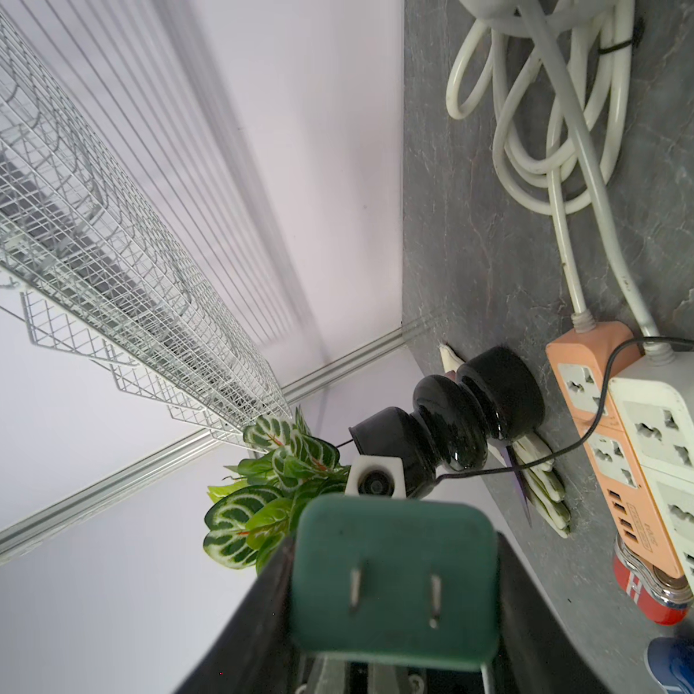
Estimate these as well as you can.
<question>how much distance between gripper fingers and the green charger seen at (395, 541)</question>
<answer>It's 0.023 meters.</answer>
